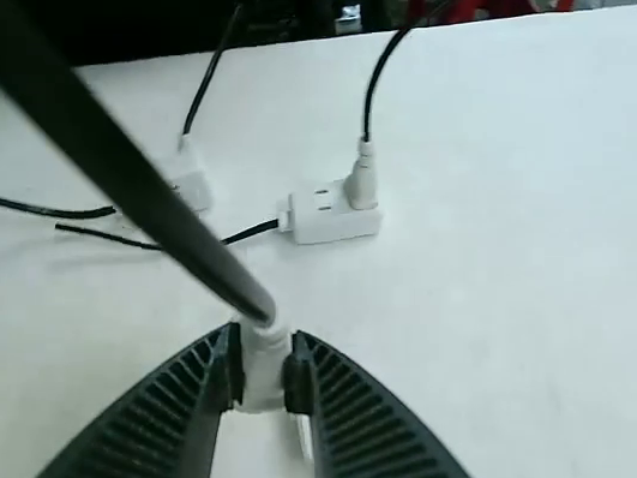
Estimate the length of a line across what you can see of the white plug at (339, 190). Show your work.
Actual size ≈ 4.8 cm
Opposite edges: (290, 198), (375, 186)
Apparent size = √((375 - 290)² + (198 - 186)²) = 86 px
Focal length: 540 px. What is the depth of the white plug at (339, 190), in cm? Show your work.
Depth = focal length × actual size / apparent size = 540 × 4.8 / 86 = 30.1 cm
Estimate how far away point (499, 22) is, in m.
0.381
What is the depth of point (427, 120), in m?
0.342
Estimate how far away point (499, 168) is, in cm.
31.4
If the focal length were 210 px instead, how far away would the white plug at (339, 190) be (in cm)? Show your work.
Depth = focal length × actual size / apparent size = 210 × 4.8 / 86 = 11.7 cm
